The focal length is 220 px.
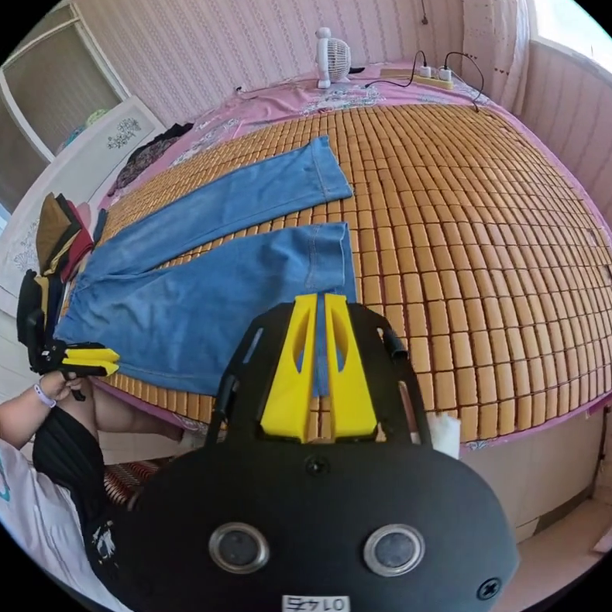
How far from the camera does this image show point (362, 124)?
436mm

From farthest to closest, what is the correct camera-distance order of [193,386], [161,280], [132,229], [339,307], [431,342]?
[132,229] > [161,280] > [193,386] > [431,342] > [339,307]

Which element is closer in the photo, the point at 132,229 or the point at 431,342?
the point at 431,342

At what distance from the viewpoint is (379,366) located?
0.074m

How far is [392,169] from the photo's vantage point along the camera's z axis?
1.091 ft

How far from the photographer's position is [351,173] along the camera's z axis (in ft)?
1.168

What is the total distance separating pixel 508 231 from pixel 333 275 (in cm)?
27.8

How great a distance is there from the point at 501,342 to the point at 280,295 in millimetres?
277

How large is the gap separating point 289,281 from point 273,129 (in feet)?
1.986

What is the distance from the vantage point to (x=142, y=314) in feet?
1.203

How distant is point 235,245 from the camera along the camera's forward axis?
0.346 metres

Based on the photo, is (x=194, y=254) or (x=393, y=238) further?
(x=194, y=254)

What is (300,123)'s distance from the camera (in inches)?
20.87

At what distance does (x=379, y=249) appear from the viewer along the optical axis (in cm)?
27.4

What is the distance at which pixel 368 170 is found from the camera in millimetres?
349

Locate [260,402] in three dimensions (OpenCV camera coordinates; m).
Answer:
(-0.015, 0.031, 0.067)

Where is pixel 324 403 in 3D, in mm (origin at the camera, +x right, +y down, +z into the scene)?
(19, 104, 217)

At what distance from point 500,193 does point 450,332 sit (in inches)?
11.34

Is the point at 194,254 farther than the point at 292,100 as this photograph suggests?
No

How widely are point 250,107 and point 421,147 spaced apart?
39.08 inches

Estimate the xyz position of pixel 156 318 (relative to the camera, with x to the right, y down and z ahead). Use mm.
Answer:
(-277, 25, 349)

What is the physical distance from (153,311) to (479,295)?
0.522 metres

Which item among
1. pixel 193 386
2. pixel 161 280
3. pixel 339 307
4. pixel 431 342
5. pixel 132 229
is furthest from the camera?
pixel 132 229
